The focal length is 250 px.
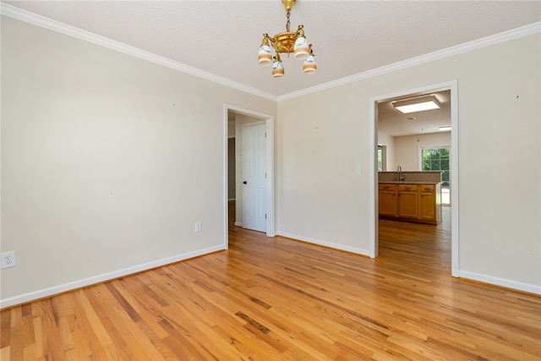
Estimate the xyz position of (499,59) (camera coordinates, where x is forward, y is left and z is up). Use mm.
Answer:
(2402, -2190, 1158)

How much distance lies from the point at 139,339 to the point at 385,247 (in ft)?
10.8

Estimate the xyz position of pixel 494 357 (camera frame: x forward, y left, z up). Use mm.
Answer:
(1493, -1336, -1052)

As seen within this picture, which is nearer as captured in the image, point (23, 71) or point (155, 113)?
point (23, 71)

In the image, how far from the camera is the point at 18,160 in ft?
6.73

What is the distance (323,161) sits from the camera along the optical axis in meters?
3.77

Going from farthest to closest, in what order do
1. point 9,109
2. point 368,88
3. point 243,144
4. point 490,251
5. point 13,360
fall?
point 243,144
point 368,88
point 490,251
point 9,109
point 13,360

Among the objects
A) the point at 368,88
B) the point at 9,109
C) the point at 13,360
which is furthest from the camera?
the point at 368,88

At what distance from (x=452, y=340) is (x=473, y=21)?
8.25 ft

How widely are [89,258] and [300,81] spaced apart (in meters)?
3.28

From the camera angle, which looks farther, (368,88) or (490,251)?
(368,88)

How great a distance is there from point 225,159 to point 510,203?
3166mm

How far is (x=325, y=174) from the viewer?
12.3 ft

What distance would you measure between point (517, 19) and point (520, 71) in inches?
17.7

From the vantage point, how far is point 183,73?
3.10m

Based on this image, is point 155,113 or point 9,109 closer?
point 9,109

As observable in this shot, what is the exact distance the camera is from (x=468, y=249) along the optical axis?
2.58 meters

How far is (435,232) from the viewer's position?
181 inches

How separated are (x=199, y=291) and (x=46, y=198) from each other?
157 cm

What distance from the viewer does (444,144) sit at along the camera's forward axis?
8.35 metres

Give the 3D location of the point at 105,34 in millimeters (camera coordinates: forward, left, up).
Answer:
(2375, 1565, 1385)

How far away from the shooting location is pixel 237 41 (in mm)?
2471

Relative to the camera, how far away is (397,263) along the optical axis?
3.06m
